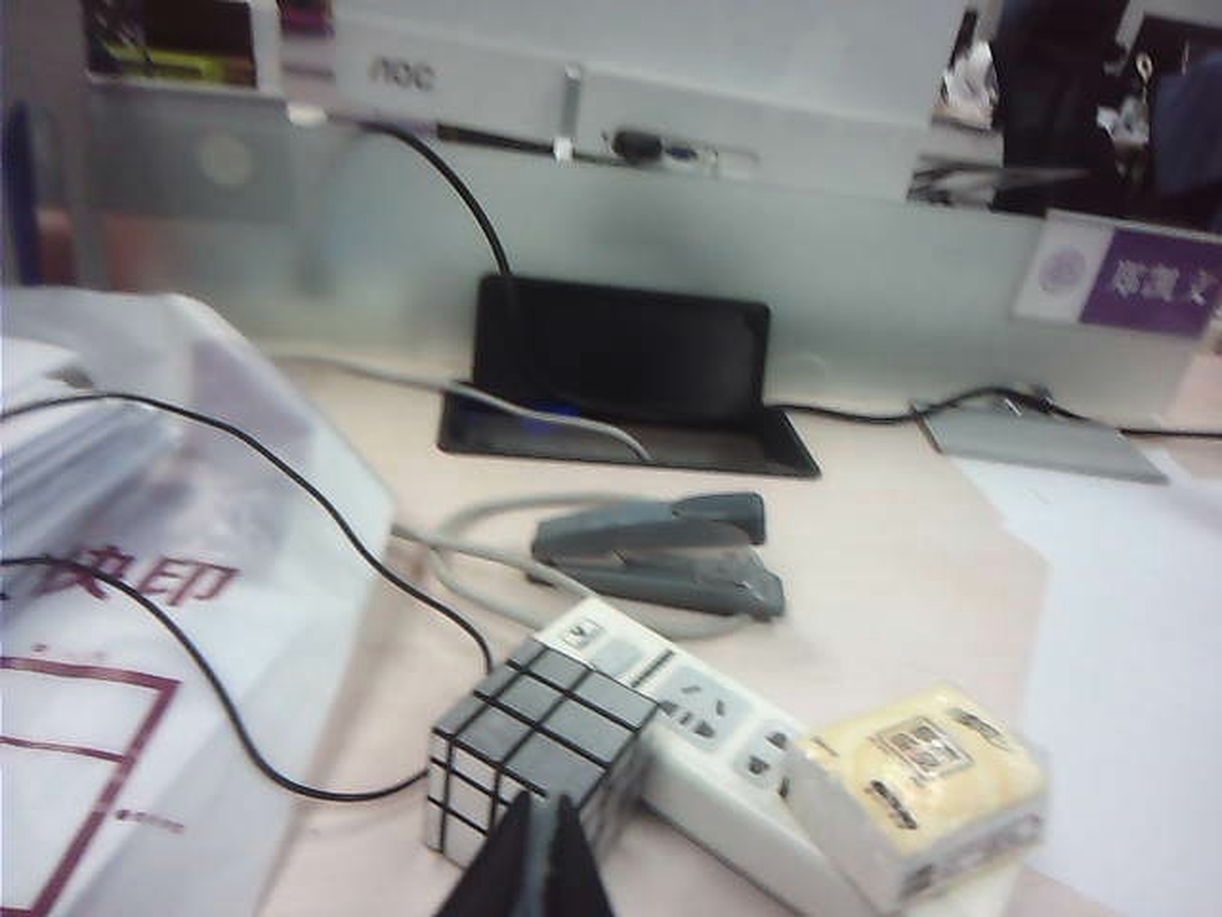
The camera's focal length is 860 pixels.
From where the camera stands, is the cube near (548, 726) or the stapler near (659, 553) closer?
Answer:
the cube
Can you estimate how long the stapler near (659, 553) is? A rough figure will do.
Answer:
about 12 cm
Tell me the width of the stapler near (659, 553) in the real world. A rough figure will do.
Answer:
about 5 cm
